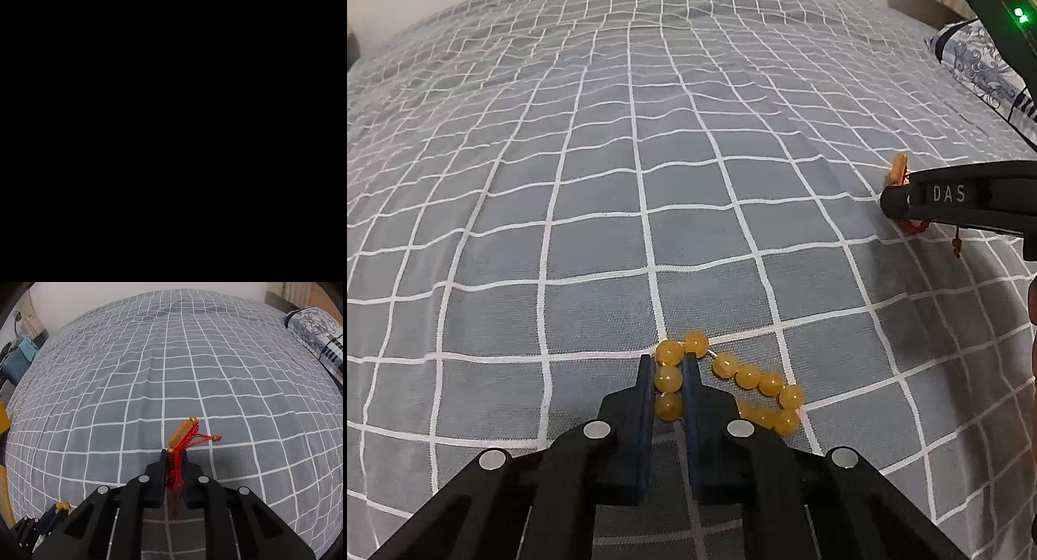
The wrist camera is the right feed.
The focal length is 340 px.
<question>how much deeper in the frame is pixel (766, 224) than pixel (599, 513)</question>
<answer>0.078m.</answer>
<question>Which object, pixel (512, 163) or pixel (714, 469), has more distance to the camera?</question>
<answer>Pixel (512, 163), I'd say.</answer>
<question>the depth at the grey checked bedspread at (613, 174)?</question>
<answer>About 0.186m from the camera.</answer>
